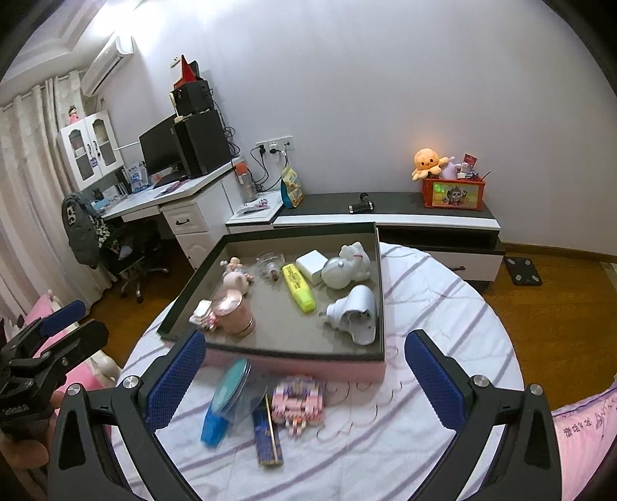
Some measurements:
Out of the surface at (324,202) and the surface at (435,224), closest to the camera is the surface at (435,224).
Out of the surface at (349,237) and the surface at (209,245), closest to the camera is the surface at (349,237).
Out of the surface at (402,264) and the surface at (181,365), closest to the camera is the surface at (181,365).
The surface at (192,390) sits 247 mm from the camera.
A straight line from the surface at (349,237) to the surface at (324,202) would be 993 mm long.
